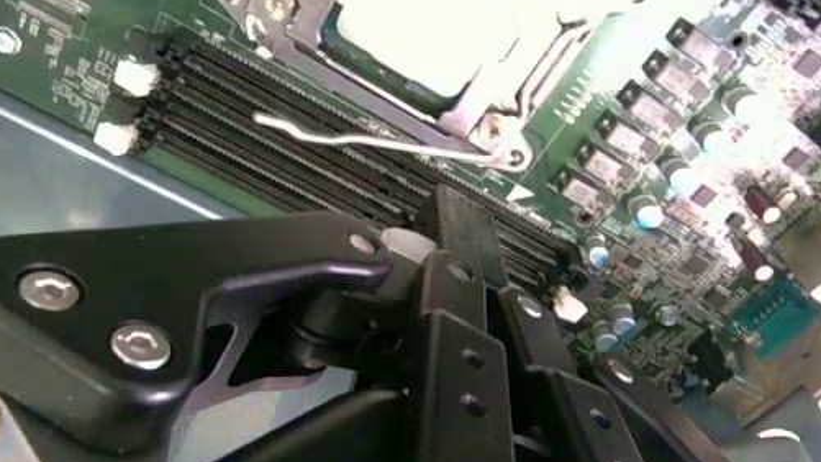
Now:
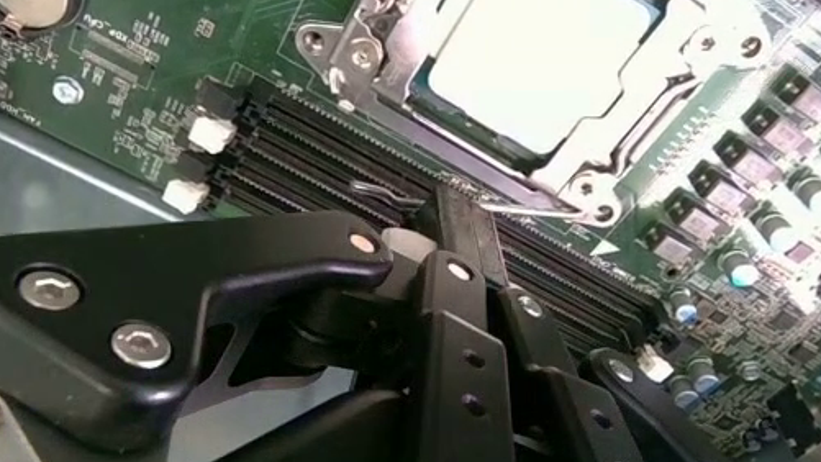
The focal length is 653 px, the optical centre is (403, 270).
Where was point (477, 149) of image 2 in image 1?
[389, 94]
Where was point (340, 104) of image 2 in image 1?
[258, 51]
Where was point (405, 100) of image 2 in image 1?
[318, 46]
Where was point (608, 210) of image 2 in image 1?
[519, 155]
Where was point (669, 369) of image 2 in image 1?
[583, 309]
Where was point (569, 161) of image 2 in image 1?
[475, 104]
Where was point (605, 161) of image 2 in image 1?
[510, 105]
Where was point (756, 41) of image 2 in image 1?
out of view
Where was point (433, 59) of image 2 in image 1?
[340, 6]
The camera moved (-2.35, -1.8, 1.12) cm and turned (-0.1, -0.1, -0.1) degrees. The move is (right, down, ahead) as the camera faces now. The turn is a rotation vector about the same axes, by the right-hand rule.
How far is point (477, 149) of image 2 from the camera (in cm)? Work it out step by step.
Same point in image 1: (389, 94)
Lens distortion: small
Without the rotation = (389, 94) rotated by (0.1, 0.1, 0.1) degrees = (390, 93)
Shift in x = 390 − 477 = -87 px
Pixels from centre = 390 − 403 = -13 px
Depth = (focal length × move right − pixels from centre × move ahead) / shift = (653 × (-2.35) − (-13) × 1.12) / (-87) = (-1534.55 − (-14.56)) / (-87) = -1519.99 / (-87) = 17.5 cm
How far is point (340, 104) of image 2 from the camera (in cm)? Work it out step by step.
Same point in image 1: (258, 51)
Lens distortion: small
Without the rotation = (258, 51) rotated by (0.1, 0.1, 0.1) degrees = (259, 50)
Shift in x = 259 − 340 = -81 px
Pixels from centre = 259 − 403 = -144 px
Depth = (focal length × move right − pixels from centre × move ahead) / shift = (653 × (-2.35) − (-144) × 1.12) / (-81) = (-1534.55 − (-161.28)) / (-81) = -1373.27 / (-81) = 17.0 cm
